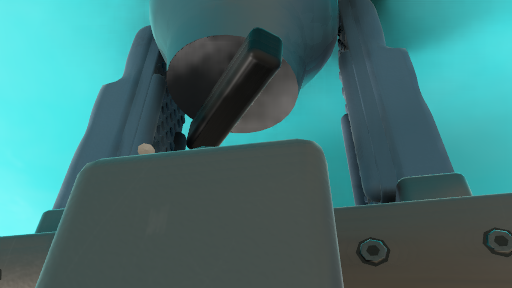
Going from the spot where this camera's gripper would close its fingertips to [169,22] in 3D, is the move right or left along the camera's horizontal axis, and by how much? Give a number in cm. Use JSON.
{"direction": "left", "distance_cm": 2.2}

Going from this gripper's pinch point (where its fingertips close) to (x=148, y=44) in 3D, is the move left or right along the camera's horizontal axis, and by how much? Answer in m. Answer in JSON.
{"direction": "left", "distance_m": 0.032}

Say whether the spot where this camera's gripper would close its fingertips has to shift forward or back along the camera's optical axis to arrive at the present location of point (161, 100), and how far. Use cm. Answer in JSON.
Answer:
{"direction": "back", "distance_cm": 3.0}

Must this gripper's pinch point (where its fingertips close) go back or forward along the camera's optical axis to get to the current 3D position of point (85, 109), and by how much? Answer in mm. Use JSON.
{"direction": "forward", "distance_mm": 38}

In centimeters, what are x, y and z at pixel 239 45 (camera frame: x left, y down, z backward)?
(0.4, -2.2, -10.4)

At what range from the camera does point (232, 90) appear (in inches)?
4.07

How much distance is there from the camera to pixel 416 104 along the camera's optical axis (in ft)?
0.339

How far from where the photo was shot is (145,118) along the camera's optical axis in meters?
0.116

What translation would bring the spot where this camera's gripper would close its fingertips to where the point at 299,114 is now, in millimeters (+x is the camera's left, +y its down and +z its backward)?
(-17, 20, -29)

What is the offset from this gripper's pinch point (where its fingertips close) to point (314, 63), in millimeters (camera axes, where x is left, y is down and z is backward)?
(-15, 10, 33)

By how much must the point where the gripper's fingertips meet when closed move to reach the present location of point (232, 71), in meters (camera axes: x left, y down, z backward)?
(0.006, 0.016, 0.053)

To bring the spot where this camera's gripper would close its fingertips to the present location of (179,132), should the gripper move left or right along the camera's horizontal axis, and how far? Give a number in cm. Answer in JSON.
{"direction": "left", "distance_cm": 2.4}

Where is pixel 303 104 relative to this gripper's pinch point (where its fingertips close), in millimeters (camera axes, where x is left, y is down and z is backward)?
(-18, 16, -25)

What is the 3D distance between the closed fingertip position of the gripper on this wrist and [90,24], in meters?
0.058

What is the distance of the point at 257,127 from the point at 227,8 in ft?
0.106

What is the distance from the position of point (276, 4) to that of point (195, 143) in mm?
39

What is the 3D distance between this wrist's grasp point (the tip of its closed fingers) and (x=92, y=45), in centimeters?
6.0

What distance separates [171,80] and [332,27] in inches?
1.73

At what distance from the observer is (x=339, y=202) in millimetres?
228

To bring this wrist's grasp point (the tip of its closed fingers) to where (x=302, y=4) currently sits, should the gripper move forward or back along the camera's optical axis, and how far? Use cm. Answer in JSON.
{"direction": "back", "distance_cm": 4.3}
